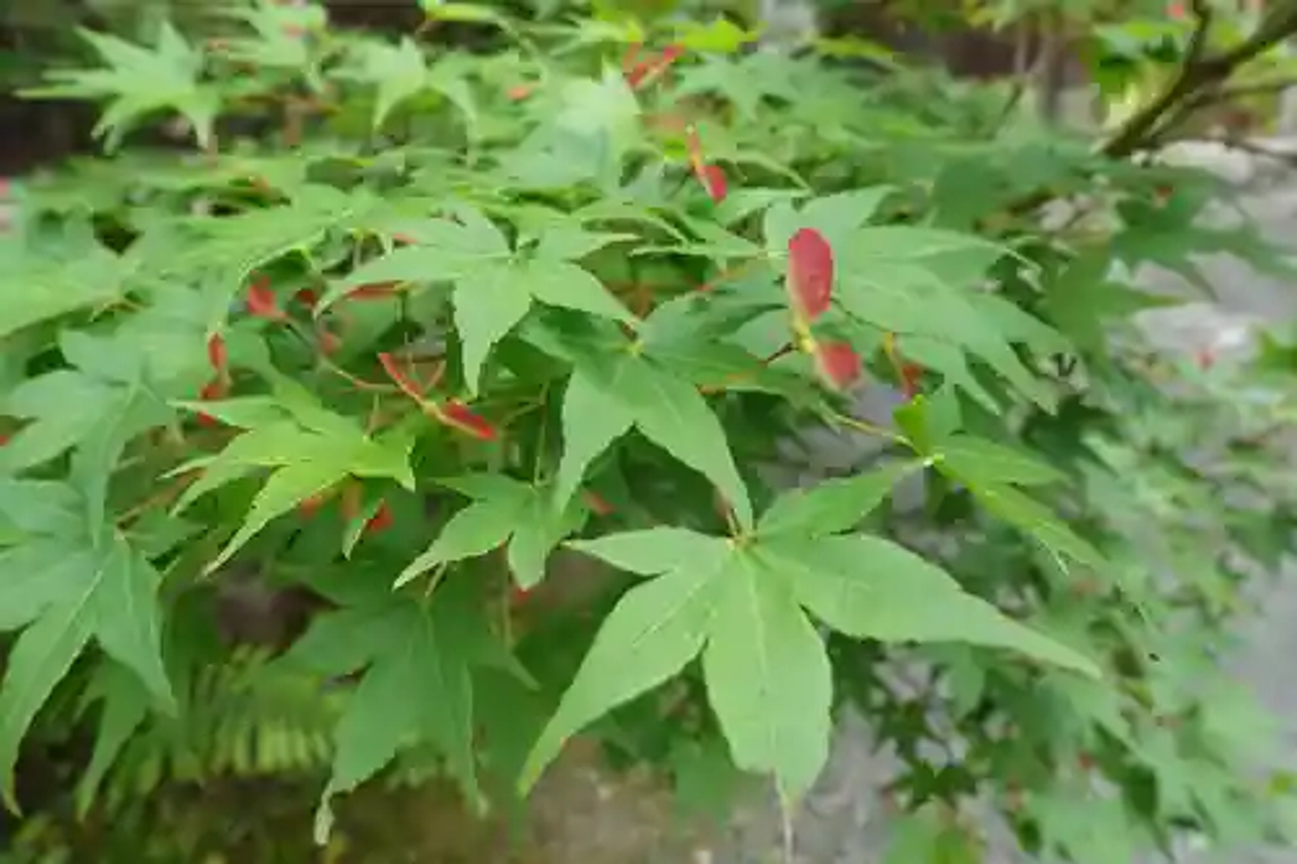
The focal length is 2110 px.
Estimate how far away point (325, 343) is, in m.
0.376
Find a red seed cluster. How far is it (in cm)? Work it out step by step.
Pixel: (815, 307)
Edge pixels: (800, 229), (839, 387)
Size in the image = √((839 - 800)² + (387 - 229)²) = 163 px
Real size ≈ 2.5 cm
Depth = focal length · real size / size in the image = 2110 · 2.5 / 163 = 32.4 cm
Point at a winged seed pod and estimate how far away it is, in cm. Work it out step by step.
Pixel: (810, 273)
Edge pixels: (808, 323), (810, 229)
Size in the image = √((810 - 808)² + (323 - 229)²) = 94 px
Real size ≈ 1.4 cm
Depth = focal length · real size / size in the image = 2110 · 1.4 / 94 = 31.4 cm
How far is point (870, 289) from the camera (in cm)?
32.4
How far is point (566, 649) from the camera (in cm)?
40.4
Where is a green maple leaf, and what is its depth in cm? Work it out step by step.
Pixel: (771, 626)
Edge pixels: (584, 662), (1082, 657)
Size in the image = √((1082 - 584)² + (662 - 657)²) = 498 px
Real size ≈ 6.6 cm
Depth = focal length · real size / size in the image = 2110 · 6.6 / 498 = 28.0 cm
